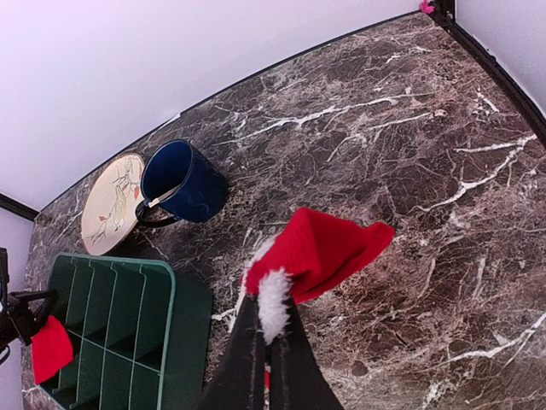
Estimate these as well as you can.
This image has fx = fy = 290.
> Want the mug farther from the image centre? Push it from which side, right or left?
A) right
B) left
A)
> Pushed sideways the short way to the frame's border, which border does the mug hit, right or left?
A) right
B) left
B)
